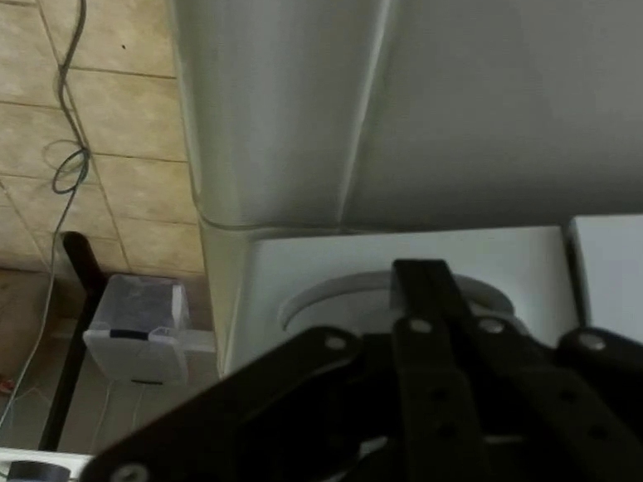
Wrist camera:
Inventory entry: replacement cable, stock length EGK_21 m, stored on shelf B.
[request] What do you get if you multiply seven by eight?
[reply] Seven multiplied by eight is 56.
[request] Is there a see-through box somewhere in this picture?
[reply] Yes, on the left side.
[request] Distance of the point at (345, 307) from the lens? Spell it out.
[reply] one hundred seventy-eight millimetres
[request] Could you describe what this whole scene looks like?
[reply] A black gripper with visible screws reaches in from the bottom, in front of a white panel with a round shape on it. Behind the panel is a large, smooth grey-white surface. On the left are beige tiles, a dark looped cable, a black bar and a clear plastic box.
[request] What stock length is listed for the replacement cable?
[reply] The listed stock length is EGK_21 m.
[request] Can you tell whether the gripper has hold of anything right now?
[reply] No held object can be seen; the gripper is in front of the round shape on the white panel, and it isn't clear whether it is touching it.
